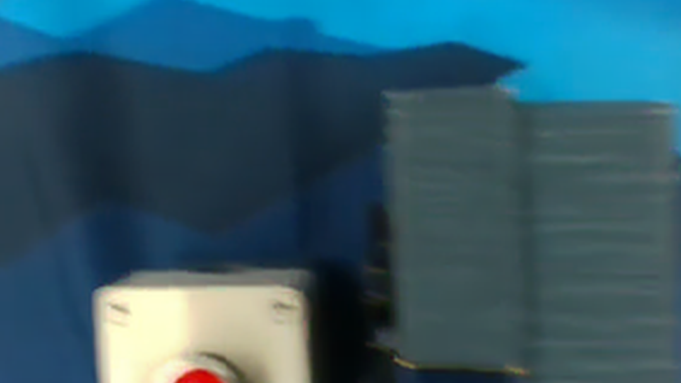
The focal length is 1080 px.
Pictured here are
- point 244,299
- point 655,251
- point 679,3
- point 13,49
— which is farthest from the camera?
point 13,49

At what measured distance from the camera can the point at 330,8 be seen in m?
0.439

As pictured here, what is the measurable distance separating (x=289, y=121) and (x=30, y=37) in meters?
0.117

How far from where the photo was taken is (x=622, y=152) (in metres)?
0.292

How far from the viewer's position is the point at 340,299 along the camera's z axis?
44.6cm

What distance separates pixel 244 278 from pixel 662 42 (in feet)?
0.603

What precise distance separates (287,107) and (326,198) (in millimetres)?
41

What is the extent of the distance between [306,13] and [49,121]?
0.118m

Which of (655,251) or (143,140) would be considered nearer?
(655,251)

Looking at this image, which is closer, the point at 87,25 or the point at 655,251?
the point at 655,251

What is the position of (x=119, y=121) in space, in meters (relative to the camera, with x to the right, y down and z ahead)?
(-0.093, -0.029, 0.451)

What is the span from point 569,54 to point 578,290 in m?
0.160

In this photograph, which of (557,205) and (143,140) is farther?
(143,140)

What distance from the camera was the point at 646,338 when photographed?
294 millimetres

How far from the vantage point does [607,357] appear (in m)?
0.295

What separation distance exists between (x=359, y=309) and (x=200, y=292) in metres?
0.093

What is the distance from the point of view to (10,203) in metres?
0.458

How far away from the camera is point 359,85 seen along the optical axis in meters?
0.440

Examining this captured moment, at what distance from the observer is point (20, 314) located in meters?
0.461

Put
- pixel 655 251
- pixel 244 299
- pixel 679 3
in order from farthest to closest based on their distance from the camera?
pixel 679 3 → pixel 244 299 → pixel 655 251

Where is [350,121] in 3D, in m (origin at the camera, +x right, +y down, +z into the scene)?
(0.004, -0.028, 0.441)

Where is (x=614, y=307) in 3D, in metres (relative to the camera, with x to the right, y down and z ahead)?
(0.072, 0.031, 0.294)

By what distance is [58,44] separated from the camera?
1.482ft
